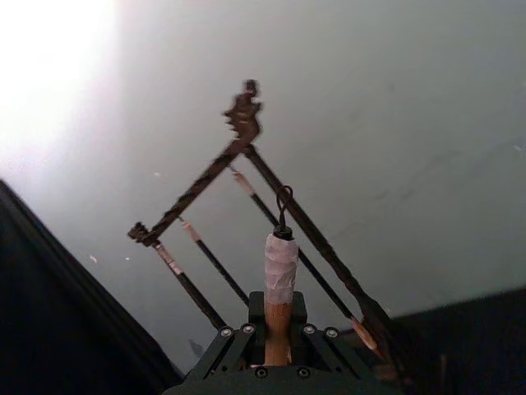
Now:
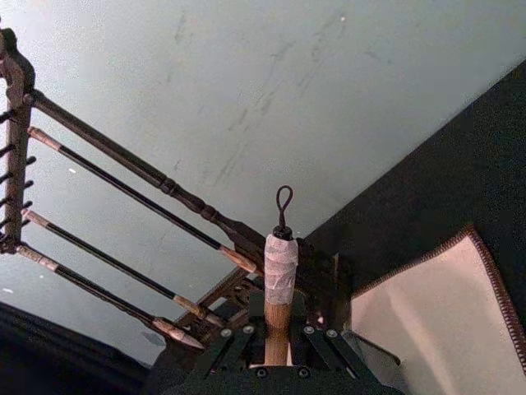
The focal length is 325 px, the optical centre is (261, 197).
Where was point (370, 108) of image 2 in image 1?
[513, 228]
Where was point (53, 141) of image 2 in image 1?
[250, 188]
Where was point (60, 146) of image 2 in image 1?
[254, 194]
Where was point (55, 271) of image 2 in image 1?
[178, 275]
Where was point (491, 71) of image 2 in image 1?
out of view
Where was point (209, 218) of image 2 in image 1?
[350, 288]
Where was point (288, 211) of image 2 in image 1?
[387, 288]
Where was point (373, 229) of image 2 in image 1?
[487, 344]
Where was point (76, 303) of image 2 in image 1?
[144, 291]
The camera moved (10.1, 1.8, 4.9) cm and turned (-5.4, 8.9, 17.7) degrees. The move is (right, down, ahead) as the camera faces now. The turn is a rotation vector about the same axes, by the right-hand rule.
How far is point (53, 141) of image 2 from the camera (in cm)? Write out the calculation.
In image 1: (250, 188)
Lens distortion: small
Without the rotation = (250, 188) rotated by (5.4, -8.9, -17.7) degrees = (192, 169)
Parallax in x = 192 - 53 = 139 px
Pixels from centre = 192 - 261 = -69 px
Depth = (focal length × move right - pixels from centre × move ahead) / parallax = (325 × 10.1 - (-69) × 4.9) / 139 = (3282.5 - (-338.1)) / 139 = 3620.6 / 139 = 26.0 cm
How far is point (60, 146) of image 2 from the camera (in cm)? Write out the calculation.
In image 1: (254, 194)
Lens distortion: small
Without the rotation = (254, 194) rotated by (5.4, -8.9, -17.7) degrees = (198, 174)
Parallax in x = 198 - 60 = 138 px
Pixels from centre = 198 - 261 = -63 px
Depth = (focal length × move right - pixels from centre × move ahead) / parallax = (325 × 10.1 - (-63) × 4.9) / 138 = (3282.5 - (-308.7)) / 138 = 3591.2 / 138 = 26.0 cm
